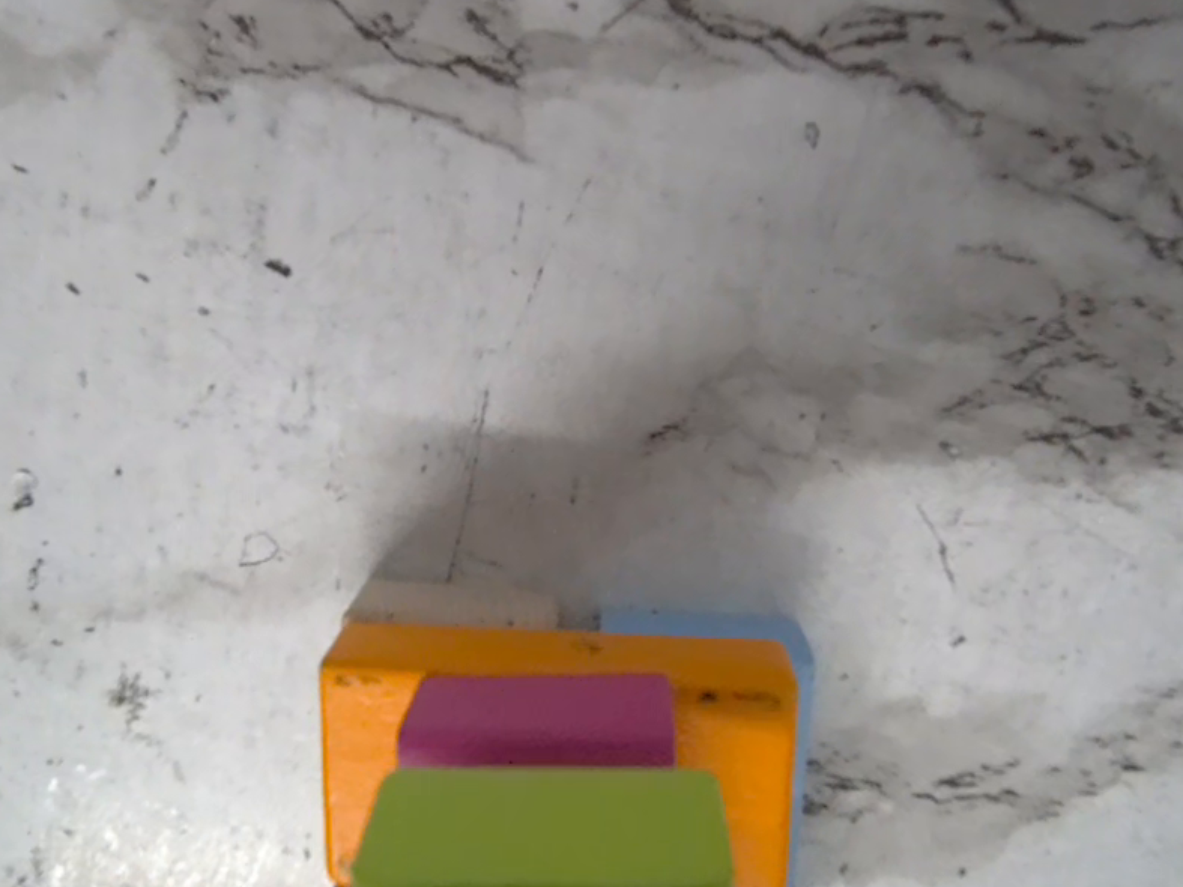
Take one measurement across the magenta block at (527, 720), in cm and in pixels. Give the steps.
Actual size ≈ 2.9 cm
Opposite edges: (405, 720), (675, 720)
Size in the image = 675 - 405 = 270 px
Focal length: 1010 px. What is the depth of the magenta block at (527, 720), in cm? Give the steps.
Distance = focal length * actual size / size in the image = 1010 * 2.9 / 270 = 10.8 cm
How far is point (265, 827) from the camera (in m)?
0.16
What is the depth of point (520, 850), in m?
0.08
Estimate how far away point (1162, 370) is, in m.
0.14
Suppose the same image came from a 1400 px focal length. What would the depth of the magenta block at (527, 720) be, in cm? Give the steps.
Distance = focal length * actual size / size in the image = 1400 * 2.9 / 270 = 15.0 cm
